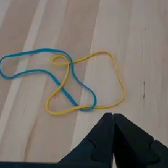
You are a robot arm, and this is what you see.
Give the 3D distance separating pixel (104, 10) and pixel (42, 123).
About 7.1 inches
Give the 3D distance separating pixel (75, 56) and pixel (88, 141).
About 8.0 inches
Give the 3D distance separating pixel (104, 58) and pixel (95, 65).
About 0.6 inches
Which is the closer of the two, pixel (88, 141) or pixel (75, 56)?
Pixel (88, 141)
